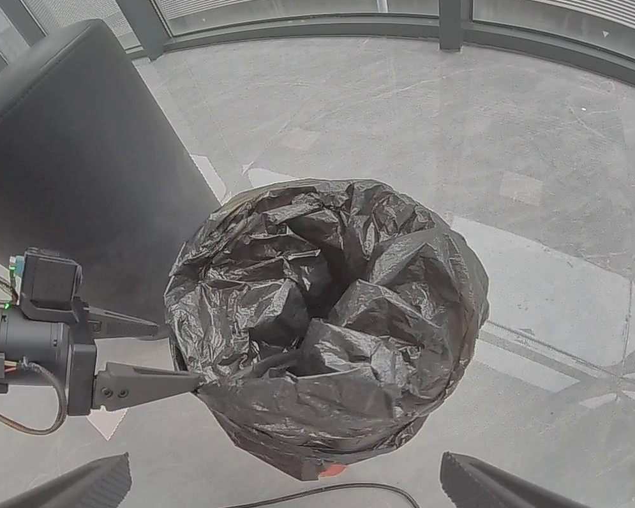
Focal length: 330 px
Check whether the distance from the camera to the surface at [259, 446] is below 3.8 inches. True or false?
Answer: false
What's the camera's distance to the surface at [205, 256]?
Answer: approx. 11.7 inches
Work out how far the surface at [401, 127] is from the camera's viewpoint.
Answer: approx. 29.6 inches
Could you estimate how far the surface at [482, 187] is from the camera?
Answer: approx. 23.8 inches
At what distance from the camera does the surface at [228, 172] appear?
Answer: approx. 31.0 inches
